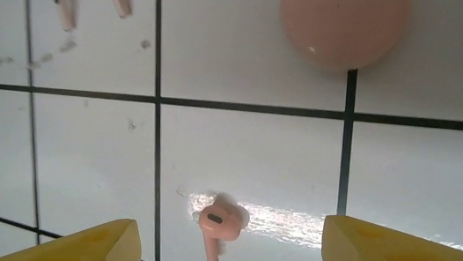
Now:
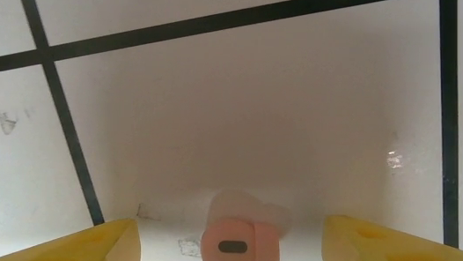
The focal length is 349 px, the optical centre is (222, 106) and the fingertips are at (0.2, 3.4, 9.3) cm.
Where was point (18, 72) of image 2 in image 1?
[143, 104]
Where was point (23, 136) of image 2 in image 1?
[136, 135]
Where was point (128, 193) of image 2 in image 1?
[176, 178]
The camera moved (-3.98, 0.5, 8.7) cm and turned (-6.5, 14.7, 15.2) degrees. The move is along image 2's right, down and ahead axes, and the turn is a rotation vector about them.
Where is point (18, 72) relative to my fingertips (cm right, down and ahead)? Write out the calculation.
Match in image 1: (143, 104)
Lens distortion: small
Corrected for the turn = (143, 104) rotated by (6.5, -14.7, -15.2) degrees = (38, 98)
Disparity in y = 98 - 72 = 26 px
Pixels from centre = 98 - 106 = -8 px
Depth = (focal length * move down - pixels from centre * move ahead) / disparity = (349 * 0.5 - (-8) * 8.7) / 26 = (174.5 - (-69.6)) / 26 = 244.1 / 26 = 9.4 cm
Right of the camera = (x - centre x) * depth / focal length = (18 - 222) * 9.4 / 349 = -5.5 cm
Down from the camera = (y - centre y) * depth / focal length = (72 - 106) * 9.4 / 349 = -0.9 cm
From the fingertips = (right, down, depth) - fingertips = (-5.5, -0.9, 9.4) - (0.2, 3.4, 9.3) = (-5.7, -4.3, 0.1) cm
Between the fingers? no
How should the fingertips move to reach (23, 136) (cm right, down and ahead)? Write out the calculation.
Match in image 1: (136, 135)
Lens distortion: small
Corrected for the turn = (136, 135) rotated by (6.5, -14.7, -15.2) degrees = (41, 133)
Disparity in x = 41 - 23 = 18 px
Pixels from centre = 41 - 222 = -181 px
Depth = (focal length * move right - pixels from centre * move ahead) / disparity = (349 * (-3.98) - (-181) * 8.7) / 18 = (-1389.02 - (-1574.7)) / 18 = 185.68 / 18 = 10.3 cm
Right of the camera = (x - centre x) * depth / focal length = (23 - 222) * 10.3 / 349 = -5.9 cm
Down from the camera = (y - centre y) * depth / focal length = (136 - 106) * 10.3 / 349 = 0.9 cm
From the fingertips = (right, down, depth) - fingertips = (-5.9, 0.9, 10.3) - (0.2, 3.4, 9.3) = (-6.1, -2.5, 1.0) cm
Between the fingers? no
